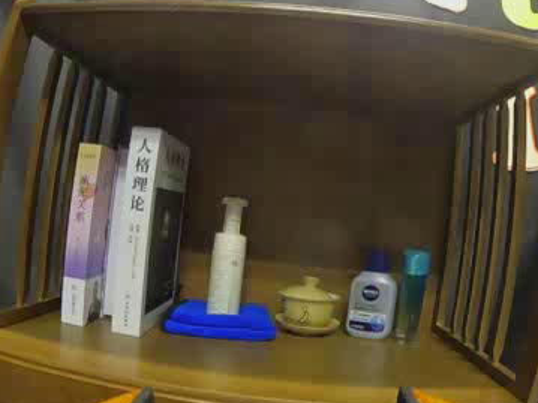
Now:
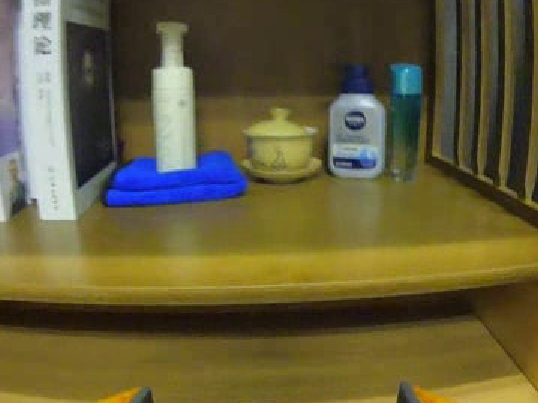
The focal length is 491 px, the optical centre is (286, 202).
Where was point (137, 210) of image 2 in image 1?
[186, 338]
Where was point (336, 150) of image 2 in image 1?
[353, 315]
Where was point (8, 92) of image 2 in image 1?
[102, 230]
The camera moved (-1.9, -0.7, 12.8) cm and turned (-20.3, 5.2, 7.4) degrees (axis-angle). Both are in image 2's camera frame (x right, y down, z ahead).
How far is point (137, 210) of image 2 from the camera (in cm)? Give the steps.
In image 1: (186, 338)
Lens distortion: too large to triangulate
Estimated depth: about 42.4 cm
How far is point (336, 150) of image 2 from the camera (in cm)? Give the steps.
In image 1: (353, 315)
Lens distortion: too large to triangulate
Estimated depth: about 53.0 cm
